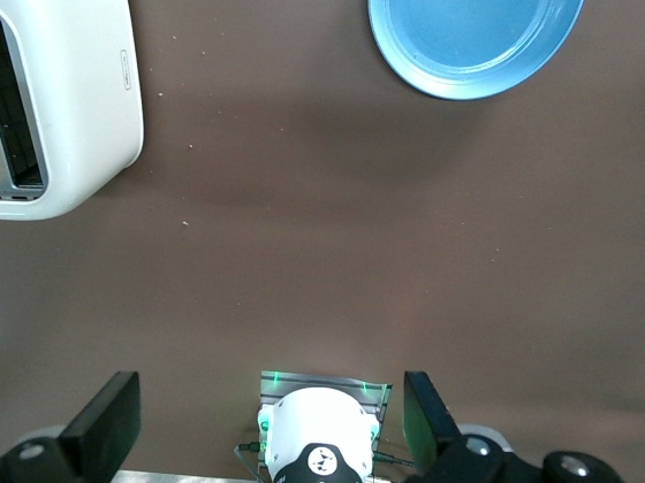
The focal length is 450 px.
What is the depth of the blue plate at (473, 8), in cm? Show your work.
True size ≈ 19.3 cm
Edge pixels: (370, 15), (577, 15)
Apparent size = 577 - 370 = 207 px
Distance = focal length × true size / apparent size = 450 × 19.3 / 207 = 42.0 cm
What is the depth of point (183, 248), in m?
0.573
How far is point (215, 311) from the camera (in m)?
0.617
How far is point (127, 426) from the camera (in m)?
0.141
